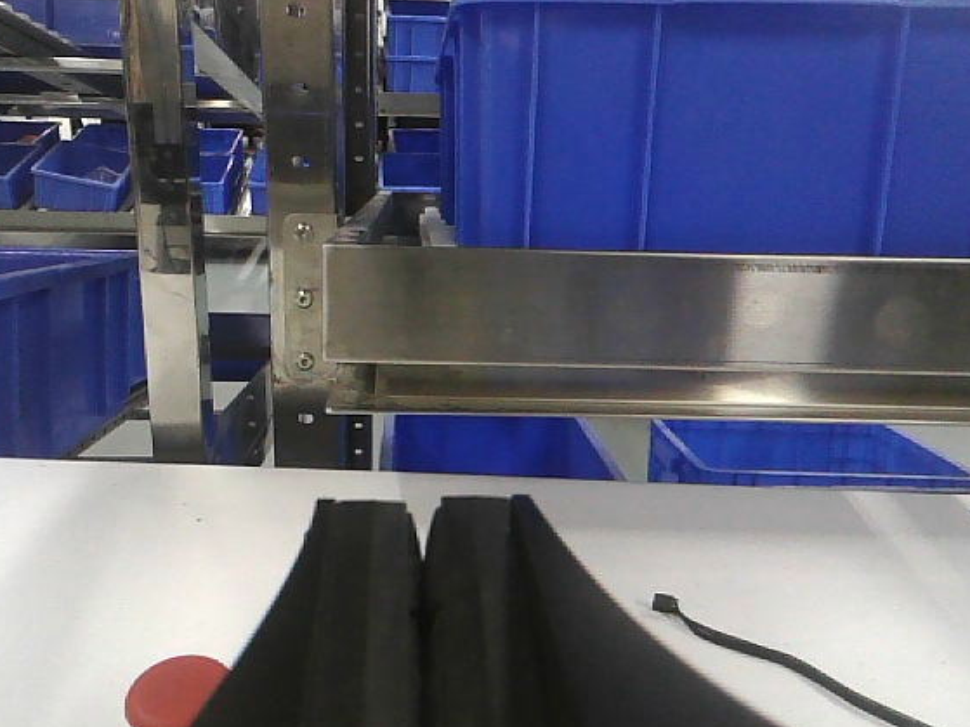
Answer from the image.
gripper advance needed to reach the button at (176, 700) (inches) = 5
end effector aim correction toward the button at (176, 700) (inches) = left by 3, then down by 6
